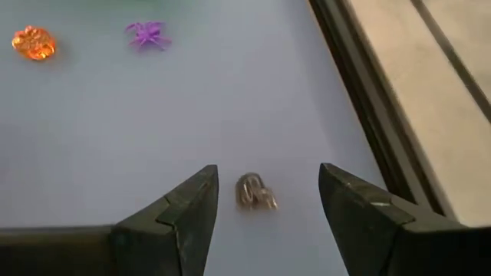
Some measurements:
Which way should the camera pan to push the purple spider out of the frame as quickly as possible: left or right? right
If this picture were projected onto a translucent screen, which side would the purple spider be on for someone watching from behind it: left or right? right
